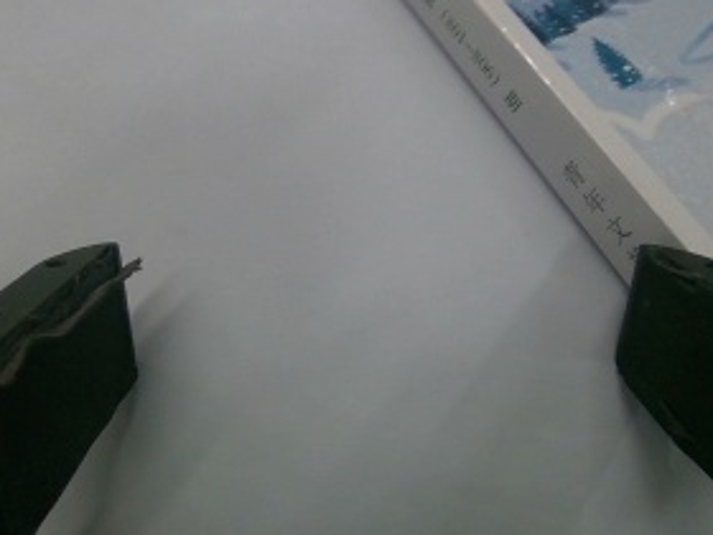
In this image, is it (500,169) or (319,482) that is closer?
(319,482)

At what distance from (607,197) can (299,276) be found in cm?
5.8

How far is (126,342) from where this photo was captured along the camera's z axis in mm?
85

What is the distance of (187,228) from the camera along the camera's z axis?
10.8 centimetres

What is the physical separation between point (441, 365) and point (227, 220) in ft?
0.16

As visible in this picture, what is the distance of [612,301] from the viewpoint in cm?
10.6

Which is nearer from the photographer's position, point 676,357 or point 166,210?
point 676,357

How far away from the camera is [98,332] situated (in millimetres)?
77

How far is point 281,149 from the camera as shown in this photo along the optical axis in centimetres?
11.6

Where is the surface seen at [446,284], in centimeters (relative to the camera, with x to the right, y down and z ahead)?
(1.7, 0.3, 10.6)

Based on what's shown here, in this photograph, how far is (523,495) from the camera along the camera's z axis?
93mm

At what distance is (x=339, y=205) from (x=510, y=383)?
47 millimetres

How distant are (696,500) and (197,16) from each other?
0.461ft

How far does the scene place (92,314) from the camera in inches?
2.95

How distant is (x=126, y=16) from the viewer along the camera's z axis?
128mm

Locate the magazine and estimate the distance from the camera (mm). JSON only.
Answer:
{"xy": [576, 174], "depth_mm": 105}

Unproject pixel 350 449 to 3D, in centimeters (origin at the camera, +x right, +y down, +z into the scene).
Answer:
(-0.1, 3.1, 9.4)
